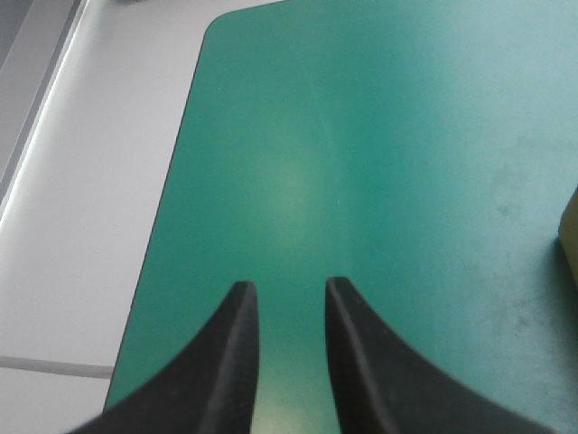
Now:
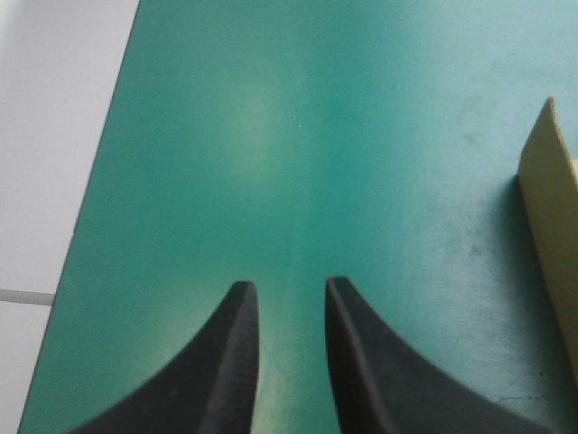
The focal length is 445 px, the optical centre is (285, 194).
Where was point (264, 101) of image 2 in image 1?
[301, 179]
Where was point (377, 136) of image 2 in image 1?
[412, 209]
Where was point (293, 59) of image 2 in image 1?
[328, 140]
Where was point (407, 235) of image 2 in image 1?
[452, 307]
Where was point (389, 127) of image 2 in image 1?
[424, 201]
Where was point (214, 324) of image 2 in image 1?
on the gripper
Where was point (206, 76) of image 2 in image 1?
[246, 158]
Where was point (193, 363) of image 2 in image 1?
on the gripper
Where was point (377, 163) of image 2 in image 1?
[415, 235]
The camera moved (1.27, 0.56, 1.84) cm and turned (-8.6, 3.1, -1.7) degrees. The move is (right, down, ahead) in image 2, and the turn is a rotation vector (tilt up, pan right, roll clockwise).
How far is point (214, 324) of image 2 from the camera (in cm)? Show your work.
Same point in image 1: it moves with the camera, so can't triangulate
Estimated depth ≈ 9.2 cm
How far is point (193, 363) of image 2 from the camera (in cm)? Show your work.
Same point in image 1: it moves with the camera, so can't triangulate
Estimated depth ≈ 7.8 cm
